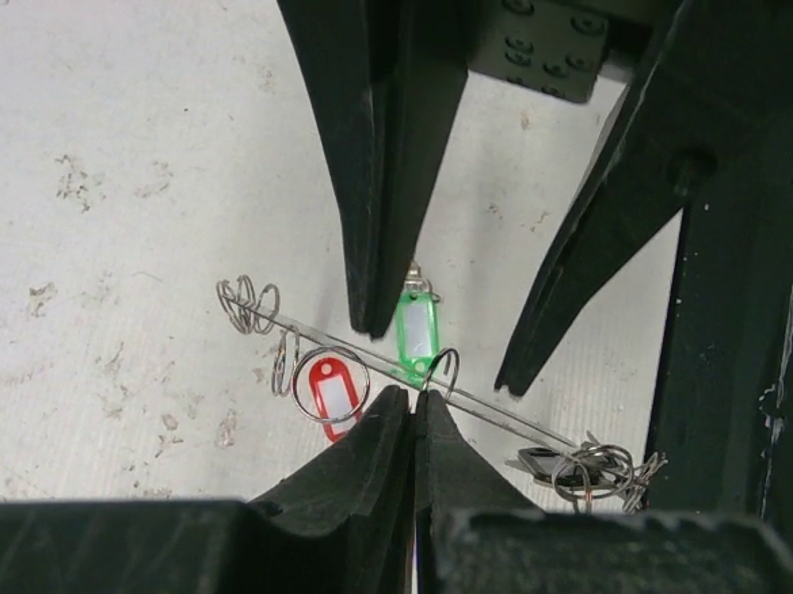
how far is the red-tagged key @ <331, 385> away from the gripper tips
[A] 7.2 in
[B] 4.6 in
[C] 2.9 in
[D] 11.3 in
[A] 7.2 in
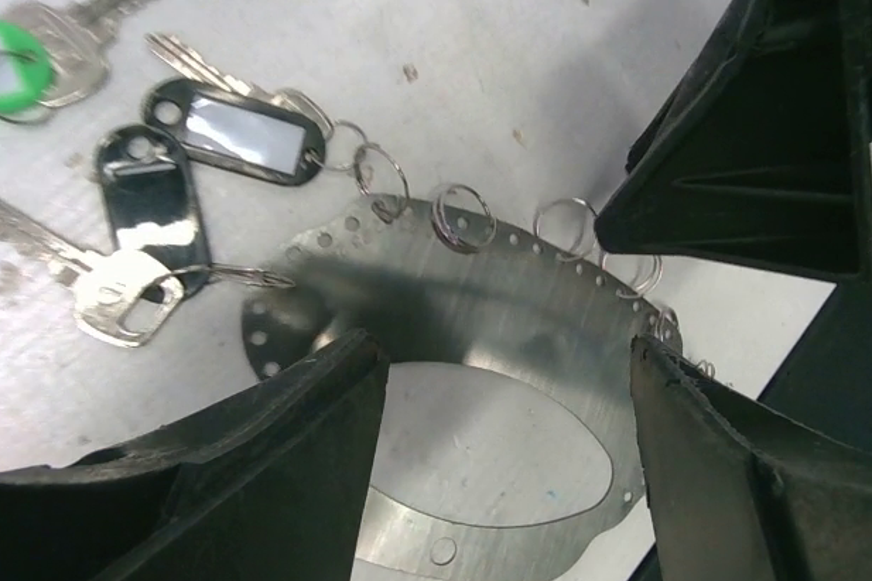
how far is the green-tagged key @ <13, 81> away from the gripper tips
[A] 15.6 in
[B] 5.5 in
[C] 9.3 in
[B] 5.5 in
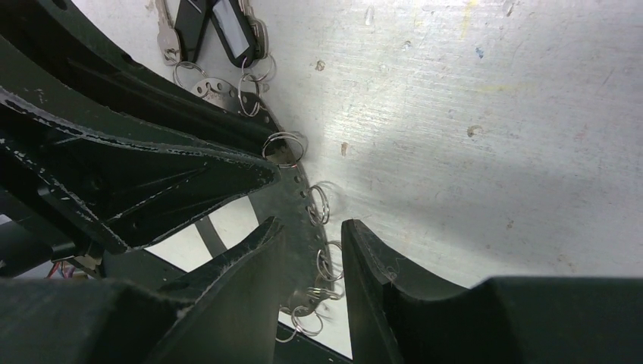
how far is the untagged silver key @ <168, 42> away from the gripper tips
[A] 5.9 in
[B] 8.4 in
[A] 5.9 in
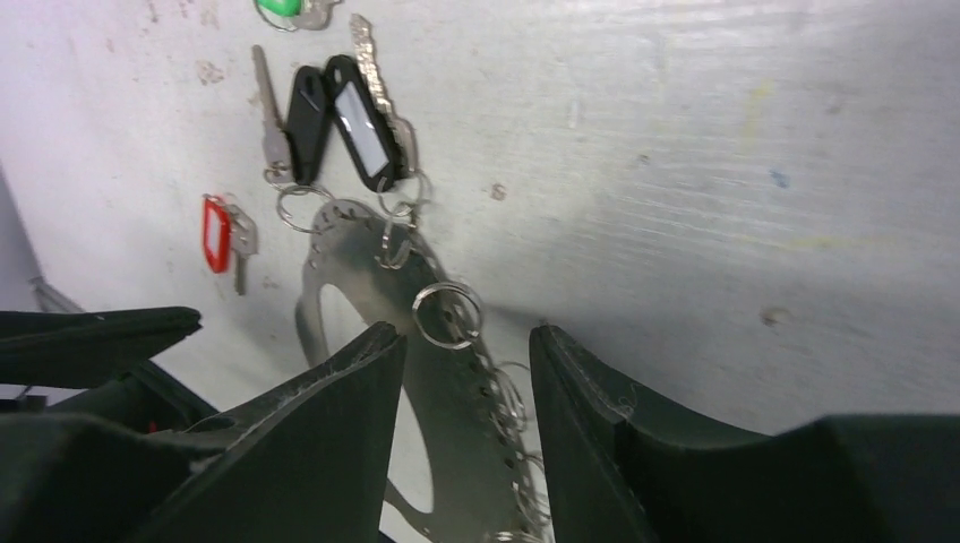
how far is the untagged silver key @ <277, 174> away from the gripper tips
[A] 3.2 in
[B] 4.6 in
[B] 4.6 in
